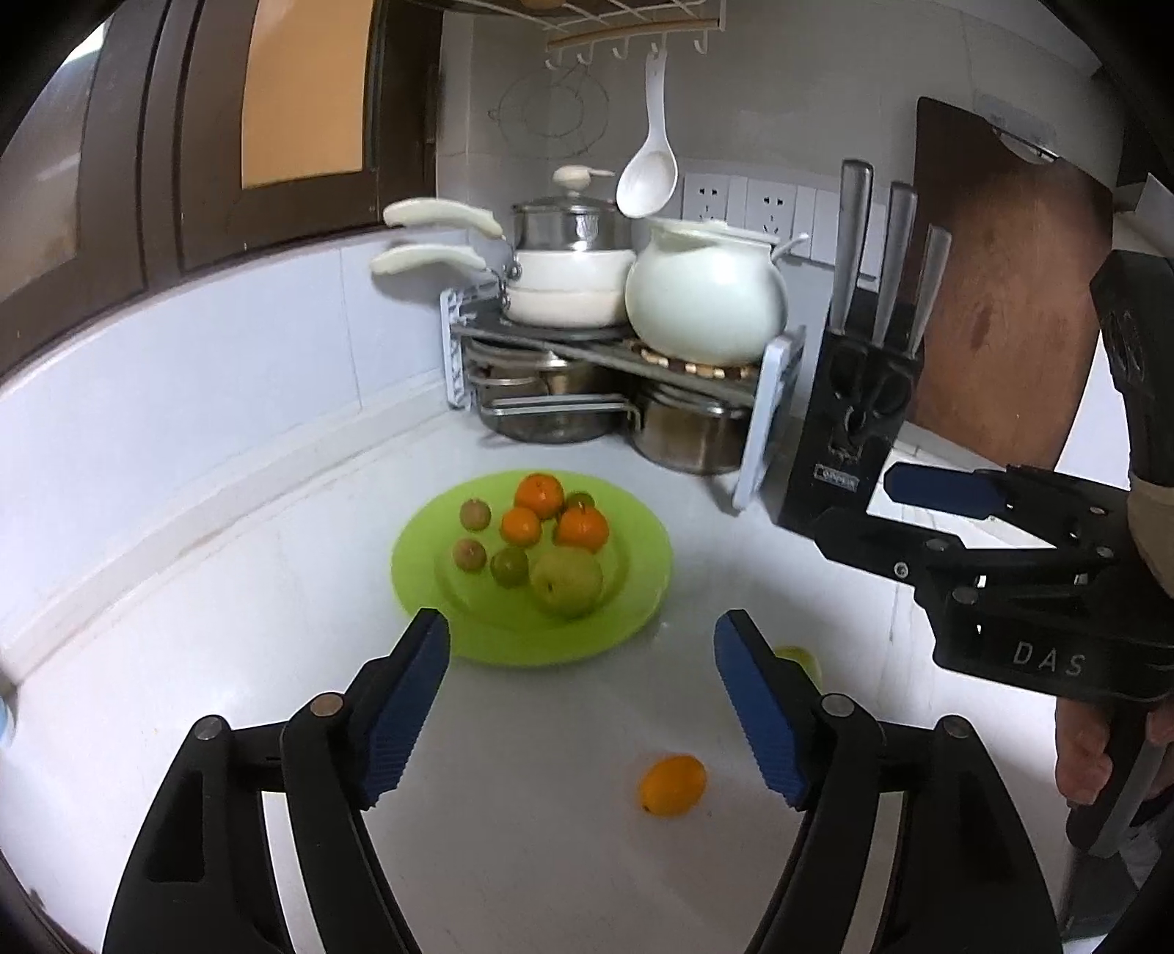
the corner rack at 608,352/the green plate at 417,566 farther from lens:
corner rack
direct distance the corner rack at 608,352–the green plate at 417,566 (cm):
26.2
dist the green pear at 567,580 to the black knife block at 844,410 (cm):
25.9
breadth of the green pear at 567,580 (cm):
5.1
